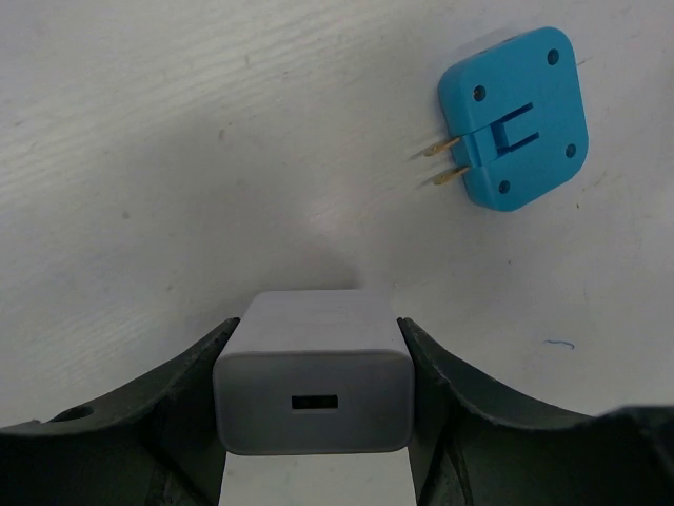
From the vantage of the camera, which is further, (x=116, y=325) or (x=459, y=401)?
(x=116, y=325)

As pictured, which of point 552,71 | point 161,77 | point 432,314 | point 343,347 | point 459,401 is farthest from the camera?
point 432,314

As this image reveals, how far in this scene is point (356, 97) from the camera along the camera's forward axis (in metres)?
0.16

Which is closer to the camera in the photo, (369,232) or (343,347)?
(343,347)

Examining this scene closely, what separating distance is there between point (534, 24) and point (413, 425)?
16.8 cm

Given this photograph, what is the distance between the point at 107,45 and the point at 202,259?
76mm

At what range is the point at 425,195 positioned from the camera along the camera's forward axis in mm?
179

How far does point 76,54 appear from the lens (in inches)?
5.00

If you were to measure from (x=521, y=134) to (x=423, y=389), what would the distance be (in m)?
0.12

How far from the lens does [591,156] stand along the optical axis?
200 mm

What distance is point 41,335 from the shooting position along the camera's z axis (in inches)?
5.75

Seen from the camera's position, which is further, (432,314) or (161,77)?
(432,314)

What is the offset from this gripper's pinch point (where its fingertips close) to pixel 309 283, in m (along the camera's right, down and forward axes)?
(-0.006, -0.013, 0.025)

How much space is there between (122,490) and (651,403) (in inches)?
12.87

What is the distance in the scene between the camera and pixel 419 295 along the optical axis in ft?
0.63

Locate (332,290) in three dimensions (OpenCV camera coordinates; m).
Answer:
(-0.005, 0.013, 0.160)

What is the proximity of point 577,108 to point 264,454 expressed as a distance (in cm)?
17.8

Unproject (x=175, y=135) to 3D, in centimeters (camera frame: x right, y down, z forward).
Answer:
(-5.9, -4.2, 14.2)

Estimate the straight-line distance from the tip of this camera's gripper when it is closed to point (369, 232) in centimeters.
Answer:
4.8

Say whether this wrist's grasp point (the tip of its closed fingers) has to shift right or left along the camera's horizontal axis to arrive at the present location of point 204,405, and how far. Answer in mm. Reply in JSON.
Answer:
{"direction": "left", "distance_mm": 26}

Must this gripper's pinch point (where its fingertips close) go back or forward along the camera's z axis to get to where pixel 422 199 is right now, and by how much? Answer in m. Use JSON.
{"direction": "forward", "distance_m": 0.030}

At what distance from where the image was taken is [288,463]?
0.640ft

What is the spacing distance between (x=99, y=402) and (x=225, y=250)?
8.5cm

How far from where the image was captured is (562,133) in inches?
6.81

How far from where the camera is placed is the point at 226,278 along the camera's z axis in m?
0.16

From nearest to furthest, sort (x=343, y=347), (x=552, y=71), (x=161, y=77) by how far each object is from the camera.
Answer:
(x=343, y=347), (x=161, y=77), (x=552, y=71)

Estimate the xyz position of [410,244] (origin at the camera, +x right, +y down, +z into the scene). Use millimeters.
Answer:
(29, -6, 183)
